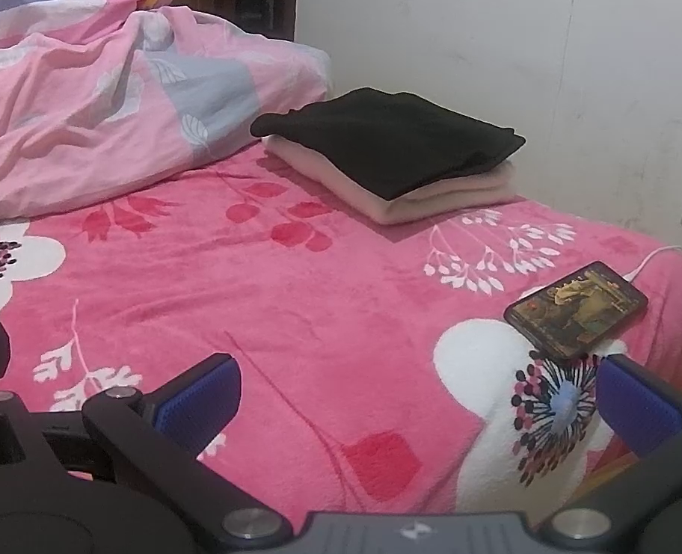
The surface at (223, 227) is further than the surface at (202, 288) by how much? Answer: around 107 millimeters
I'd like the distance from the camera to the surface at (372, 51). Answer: around 1820 millimeters
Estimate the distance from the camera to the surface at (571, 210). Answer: around 1403 millimeters
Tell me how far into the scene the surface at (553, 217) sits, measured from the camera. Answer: around 639 millimeters
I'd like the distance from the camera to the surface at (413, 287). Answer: around 507 millimeters
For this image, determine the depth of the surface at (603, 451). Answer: around 458 millimeters
